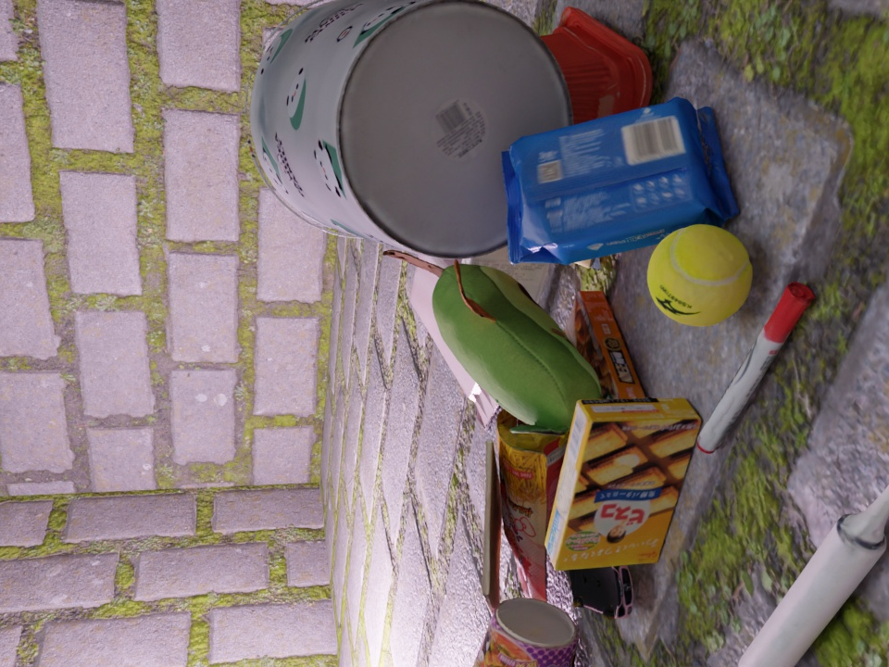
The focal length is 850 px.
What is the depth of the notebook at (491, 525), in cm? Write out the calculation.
Endpoints: (493, 443), (489, 607)
Actual size ≈ 16.9 cm
Apparent size = √((493 − 489)² + (607 − 443)²) = 164 px
Depth = focal length × actual size / apparent size = 850 × 16.9 / 164 = 87.6 cm
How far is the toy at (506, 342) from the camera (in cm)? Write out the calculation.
Endpoints: (401, 251), (558, 435)
Actual size ≈ 20.9 cm
Apparent size = √((558 − 401)² + (435 − 251)²) = 242 px
Depth = focal length × actual size / apparent size = 850 × 20.9 / 242 = 73.4 cm
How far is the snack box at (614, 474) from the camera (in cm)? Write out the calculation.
Endpoints: (641, 399), (604, 567)
Actual size ≈ 12.7 cm
Apparent size = √((641 − 604)² + (567 − 399)²) = 172 px
Depth = focal length × actual size / apparent size = 850 × 12.7 / 172 = 62.8 cm
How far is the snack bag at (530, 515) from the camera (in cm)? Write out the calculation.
Endpoints: (543, 433), (524, 595)
Actual size ≈ 17.1 cm
Apparent size = √((543 − 524)² + (595 − 433)²) = 163 px
Depth = focal length × actual size / apparent size = 850 × 17.1 / 163 = 89.2 cm
